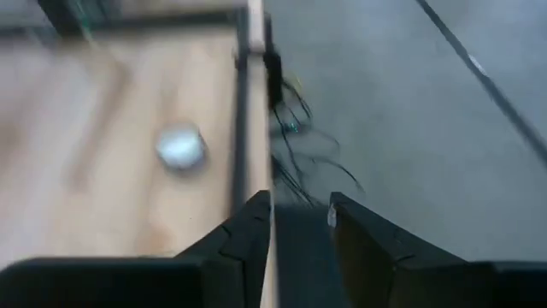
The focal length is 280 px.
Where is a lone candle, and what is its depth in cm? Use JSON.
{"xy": [180, 146], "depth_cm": 34.8}
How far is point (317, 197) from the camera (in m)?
1.30
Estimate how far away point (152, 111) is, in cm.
43.6
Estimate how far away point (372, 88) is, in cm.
177.8
